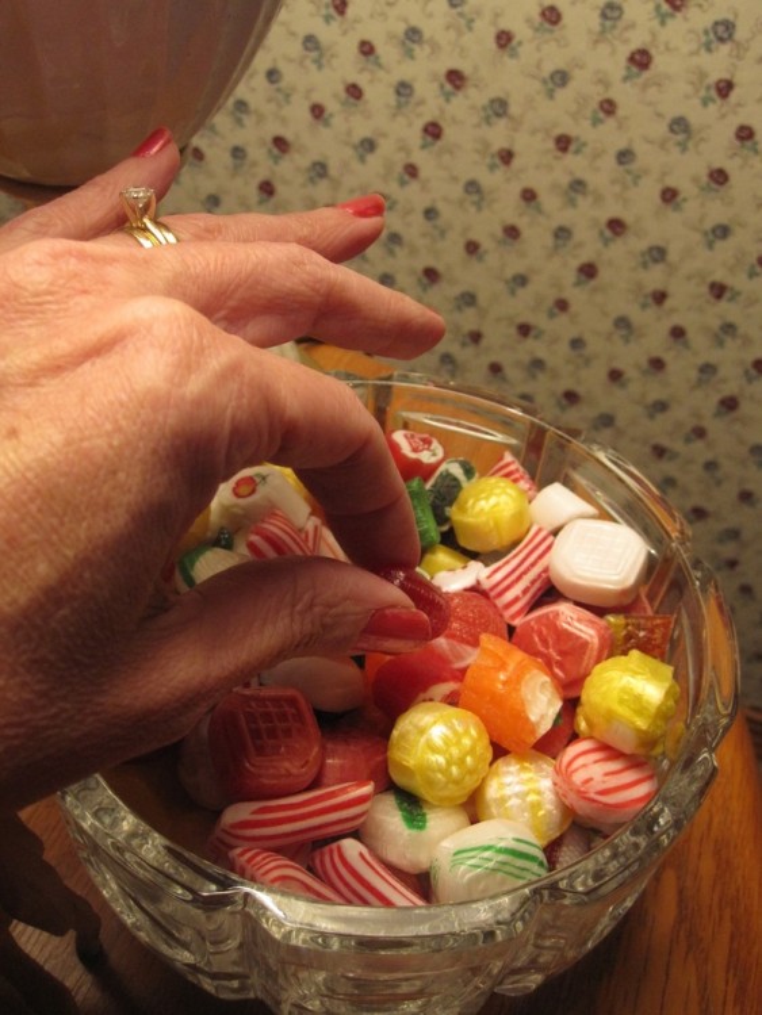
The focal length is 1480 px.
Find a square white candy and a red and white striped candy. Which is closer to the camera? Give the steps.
Square white candy: pixel (598, 562), depth: about 29.1 cm
Red and white striped candy: pixel (294, 818), depth: about 24.8 cm
Depths: 24.8 < 29.1
Closer to the camera: red and white striped candy
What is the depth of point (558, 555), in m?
0.295
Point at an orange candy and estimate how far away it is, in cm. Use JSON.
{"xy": [509, 693], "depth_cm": 26.1}
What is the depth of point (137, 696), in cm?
19.2
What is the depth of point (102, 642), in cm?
18.7
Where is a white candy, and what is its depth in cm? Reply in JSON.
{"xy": [485, 861], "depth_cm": 24.2}
